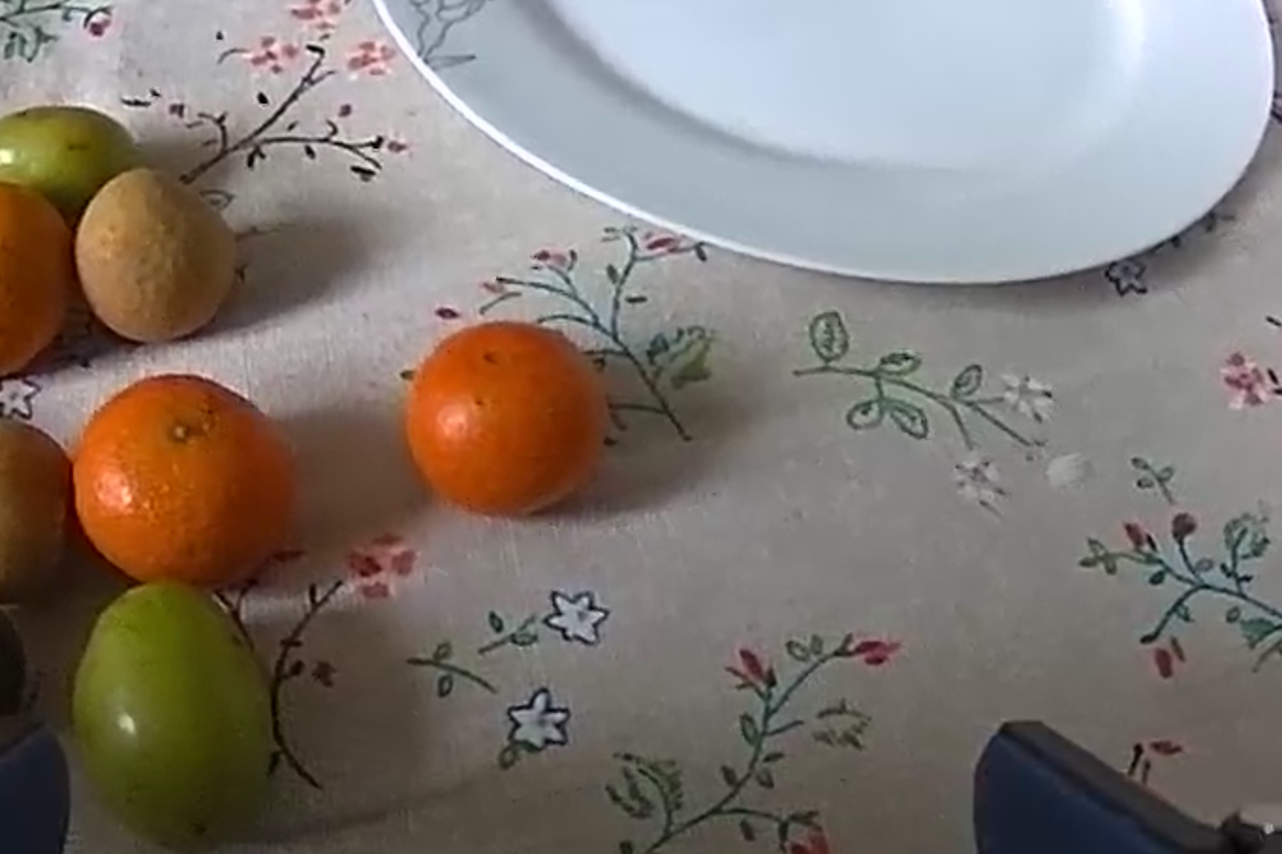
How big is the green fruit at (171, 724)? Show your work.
Real span ≈ 3.6 cm
Edge pixels: (171, 584), (171, 847)
Span in pixels = 847 − 584 = 263 px
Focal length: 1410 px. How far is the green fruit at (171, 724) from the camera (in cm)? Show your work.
Distance = focal length × real span ÷ span in pixels = 1410 × 3.6 ÷ 263 = 19.3 cm
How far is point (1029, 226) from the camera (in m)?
0.247
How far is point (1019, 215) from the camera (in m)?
0.250
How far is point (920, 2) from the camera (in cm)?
29.1
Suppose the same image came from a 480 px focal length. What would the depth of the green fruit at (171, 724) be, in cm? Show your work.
Distance = focal length × real span ÷ span in pixels = 480 × 3.6 ÷ 263 = 6.6 cm
